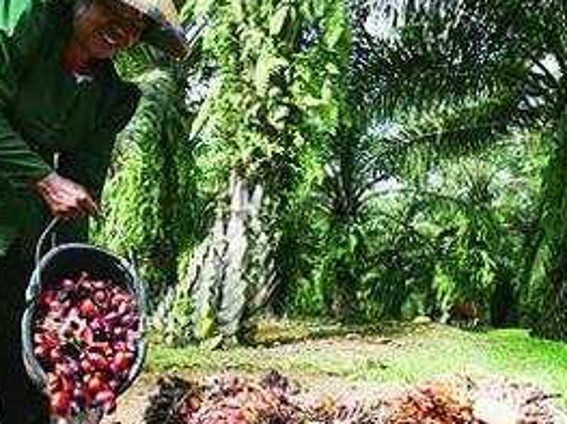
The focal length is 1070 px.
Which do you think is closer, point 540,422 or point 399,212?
point 540,422

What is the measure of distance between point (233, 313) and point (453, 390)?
5488 millimetres

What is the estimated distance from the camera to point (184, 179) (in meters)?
9.69

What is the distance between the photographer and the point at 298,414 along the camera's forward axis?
9.85ft

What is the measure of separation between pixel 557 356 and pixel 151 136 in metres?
3.93

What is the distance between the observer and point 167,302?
30.0 feet

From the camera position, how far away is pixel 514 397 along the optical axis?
271cm

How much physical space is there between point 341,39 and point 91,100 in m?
5.25

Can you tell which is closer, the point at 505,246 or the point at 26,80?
the point at 26,80

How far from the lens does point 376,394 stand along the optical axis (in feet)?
16.1

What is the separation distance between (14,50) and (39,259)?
0.53 metres

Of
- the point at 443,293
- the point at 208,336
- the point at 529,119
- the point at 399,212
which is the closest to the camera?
the point at 208,336

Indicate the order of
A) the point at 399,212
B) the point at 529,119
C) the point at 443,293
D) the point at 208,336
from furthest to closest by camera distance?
the point at 399,212, the point at 443,293, the point at 529,119, the point at 208,336

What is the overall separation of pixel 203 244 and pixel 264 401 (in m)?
5.32

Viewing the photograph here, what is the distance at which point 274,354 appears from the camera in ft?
24.4

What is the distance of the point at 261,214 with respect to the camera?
8.08 meters

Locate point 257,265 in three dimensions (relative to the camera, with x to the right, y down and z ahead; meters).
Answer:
(-0.20, 0.41, 8.13)

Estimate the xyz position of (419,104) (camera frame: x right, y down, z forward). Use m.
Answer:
(1.34, -1.06, 10.55)

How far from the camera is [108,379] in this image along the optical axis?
2511 mm

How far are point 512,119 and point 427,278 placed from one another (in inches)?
178

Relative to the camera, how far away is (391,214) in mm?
17698

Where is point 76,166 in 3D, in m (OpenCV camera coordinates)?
(-0.58, -0.13, 3.00)

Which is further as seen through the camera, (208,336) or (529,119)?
(529,119)
